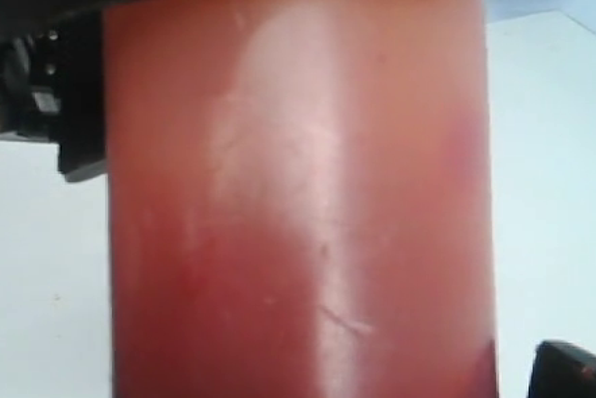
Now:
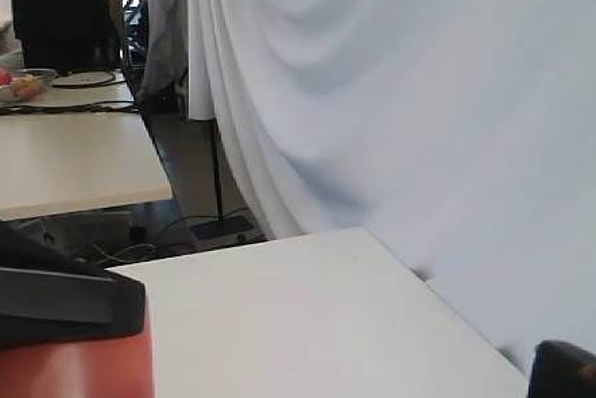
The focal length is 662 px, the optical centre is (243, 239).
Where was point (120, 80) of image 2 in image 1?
out of view
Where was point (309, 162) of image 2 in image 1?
out of view
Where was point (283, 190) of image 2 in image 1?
out of view
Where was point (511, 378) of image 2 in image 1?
out of view
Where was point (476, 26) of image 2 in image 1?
out of view
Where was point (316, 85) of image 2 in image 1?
out of view
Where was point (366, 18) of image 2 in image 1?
out of view
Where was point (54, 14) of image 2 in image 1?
out of view
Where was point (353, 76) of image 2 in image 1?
out of view
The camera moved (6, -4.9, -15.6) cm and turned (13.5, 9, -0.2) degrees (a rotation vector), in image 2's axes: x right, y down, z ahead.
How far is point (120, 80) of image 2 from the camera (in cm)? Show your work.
Match in image 1: out of view, so can't triangulate
Estimated depth ≈ 230.0 cm
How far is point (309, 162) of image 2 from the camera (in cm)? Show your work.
Match in image 1: out of view, so can't triangulate
Estimated depth ≈ 116.1 cm
